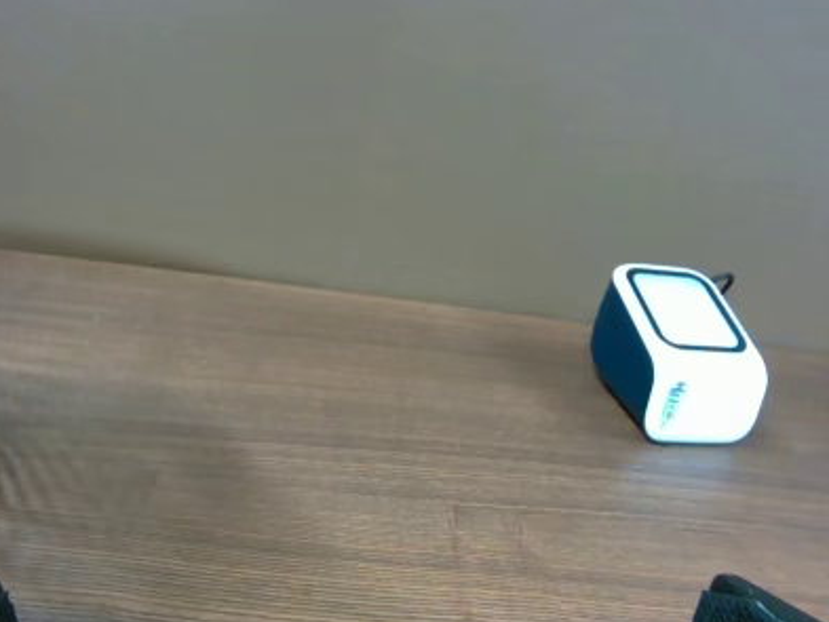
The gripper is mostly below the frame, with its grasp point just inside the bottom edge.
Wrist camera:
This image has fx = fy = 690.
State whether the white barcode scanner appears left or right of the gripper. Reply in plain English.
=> Right.
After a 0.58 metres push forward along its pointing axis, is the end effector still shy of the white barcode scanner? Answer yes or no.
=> No.
